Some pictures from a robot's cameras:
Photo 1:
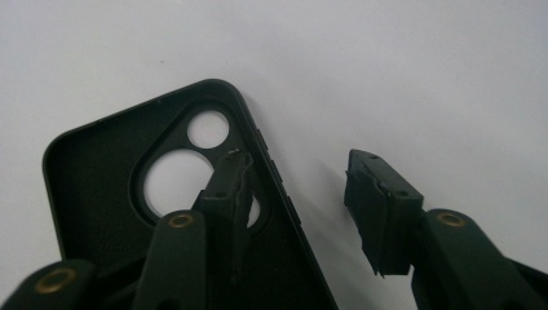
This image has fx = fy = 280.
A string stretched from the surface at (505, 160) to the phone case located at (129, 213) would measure sixteen centimetres.
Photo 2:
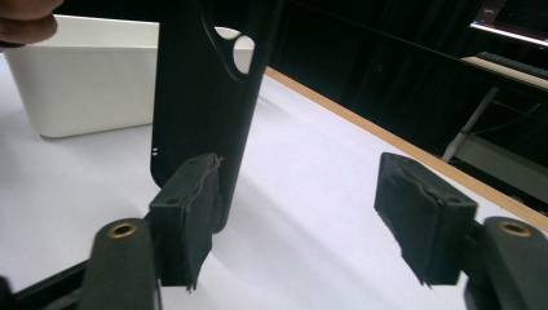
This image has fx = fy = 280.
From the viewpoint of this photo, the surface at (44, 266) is eighteen centimetres away.
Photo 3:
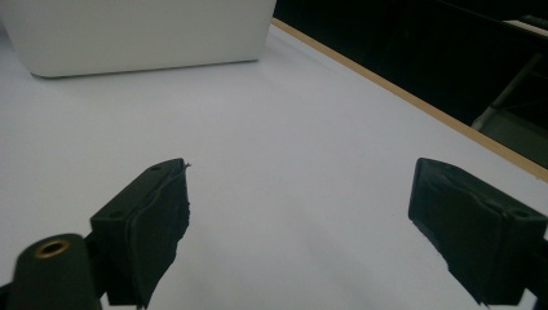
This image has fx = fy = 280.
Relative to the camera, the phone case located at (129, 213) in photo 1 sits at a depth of eleven centimetres.
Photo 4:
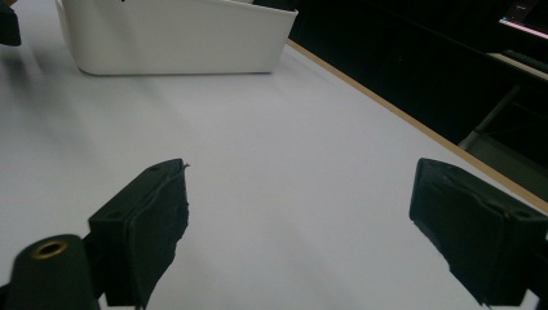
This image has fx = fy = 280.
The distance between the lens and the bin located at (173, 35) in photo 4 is thirty-one centimetres.
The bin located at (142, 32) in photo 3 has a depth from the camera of twenty-eight centimetres.
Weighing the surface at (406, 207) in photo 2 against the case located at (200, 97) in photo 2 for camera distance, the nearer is the surface at (406, 207) in photo 2.
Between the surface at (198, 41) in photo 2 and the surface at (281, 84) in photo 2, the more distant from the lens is the surface at (281, 84) in photo 2.
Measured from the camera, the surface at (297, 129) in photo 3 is twenty-nine centimetres away.
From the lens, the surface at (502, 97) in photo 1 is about thirteen centimetres away.
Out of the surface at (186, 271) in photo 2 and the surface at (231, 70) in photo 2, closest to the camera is the surface at (186, 271) in photo 2.
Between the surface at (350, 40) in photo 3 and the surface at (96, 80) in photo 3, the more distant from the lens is the surface at (350, 40) in photo 3.
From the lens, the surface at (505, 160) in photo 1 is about twelve centimetres away.
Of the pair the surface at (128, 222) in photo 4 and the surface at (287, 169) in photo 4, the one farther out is the surface at (287, 169) in photo 4.
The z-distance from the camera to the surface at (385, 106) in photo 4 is fifty-four centimetres.
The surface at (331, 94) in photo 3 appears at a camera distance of thirty-seven centimetres.
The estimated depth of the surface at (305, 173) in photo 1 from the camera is twelve centimetres.
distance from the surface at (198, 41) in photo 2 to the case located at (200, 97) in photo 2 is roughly three centimetres
